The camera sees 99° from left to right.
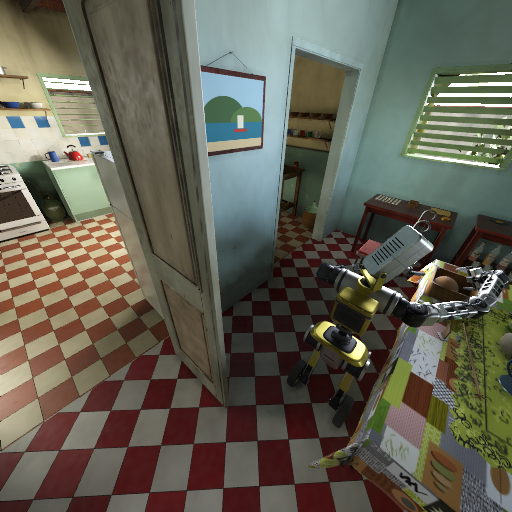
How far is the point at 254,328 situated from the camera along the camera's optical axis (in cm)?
207.2

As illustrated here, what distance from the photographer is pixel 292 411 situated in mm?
1516

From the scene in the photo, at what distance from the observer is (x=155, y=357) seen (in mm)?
1805

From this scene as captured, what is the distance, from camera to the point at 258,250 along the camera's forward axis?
224.0 centimetres

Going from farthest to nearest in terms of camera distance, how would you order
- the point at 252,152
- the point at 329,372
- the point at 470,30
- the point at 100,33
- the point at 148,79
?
the point at 470,30, the point at 329,372, the point at 252,152, the point at 100,33, the point at 148,79

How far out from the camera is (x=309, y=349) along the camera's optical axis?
1910 mm

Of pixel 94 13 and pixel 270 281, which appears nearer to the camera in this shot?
pixel 94 13

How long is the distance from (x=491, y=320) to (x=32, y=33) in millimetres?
5837

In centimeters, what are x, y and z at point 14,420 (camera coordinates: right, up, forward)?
(-159.0, -108.3, 142.3)

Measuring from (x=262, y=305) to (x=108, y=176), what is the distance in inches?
68.21

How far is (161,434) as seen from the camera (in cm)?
138.8

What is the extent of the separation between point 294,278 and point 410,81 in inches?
103.24

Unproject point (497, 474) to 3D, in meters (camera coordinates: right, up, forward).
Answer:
(0.812, -0.735, 0.727)

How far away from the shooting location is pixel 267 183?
6.260ft

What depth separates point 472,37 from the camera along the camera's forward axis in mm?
2070

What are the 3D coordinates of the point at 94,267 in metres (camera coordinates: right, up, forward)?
(-2.053, -0.146, 2.748)

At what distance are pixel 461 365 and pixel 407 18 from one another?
132.12 inches

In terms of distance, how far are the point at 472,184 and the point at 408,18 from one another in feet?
6.273

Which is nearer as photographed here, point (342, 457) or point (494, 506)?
point (494, 506)

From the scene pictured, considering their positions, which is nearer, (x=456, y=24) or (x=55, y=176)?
(x=456, y=24)

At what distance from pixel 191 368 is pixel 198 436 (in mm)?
427

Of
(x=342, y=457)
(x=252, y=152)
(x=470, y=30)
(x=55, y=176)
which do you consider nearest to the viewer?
(x=342, y=457)

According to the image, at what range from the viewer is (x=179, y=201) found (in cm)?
75.0
